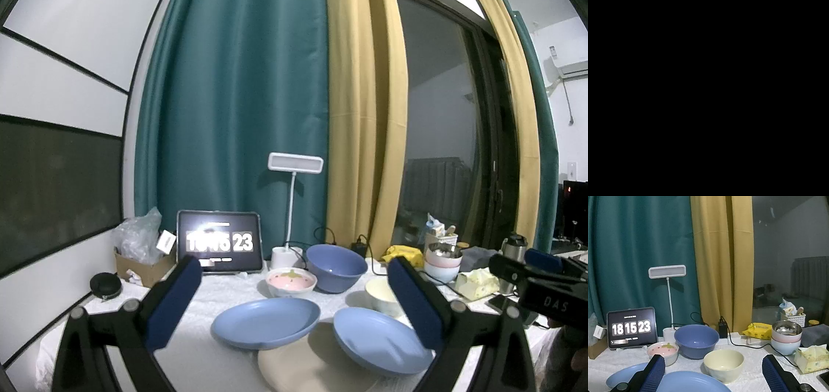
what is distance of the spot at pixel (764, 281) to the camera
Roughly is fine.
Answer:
The spot at pixel (764, 281) appears at a camera distance of 94 cm.
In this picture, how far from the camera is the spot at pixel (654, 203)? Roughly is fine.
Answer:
From the lens, the spot at pixel (654, 203) is about 60 cm away.
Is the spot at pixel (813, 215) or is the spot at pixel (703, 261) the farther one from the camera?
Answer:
From the camera's viewpoint, the farther of the spot at pixel (813, 215) and the spot at pixel (703, 261) is the spot at pixel (813, 215).
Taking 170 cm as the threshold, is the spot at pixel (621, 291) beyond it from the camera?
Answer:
No.
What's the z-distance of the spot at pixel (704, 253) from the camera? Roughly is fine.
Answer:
The depth of the spot at pixel (704, 253) is 61 cm.
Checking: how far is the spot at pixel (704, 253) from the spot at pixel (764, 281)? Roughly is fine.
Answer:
A string stretched from the spot at pixel (704, 253) to the spot at pixel (764, 281) would measure 51 cm.
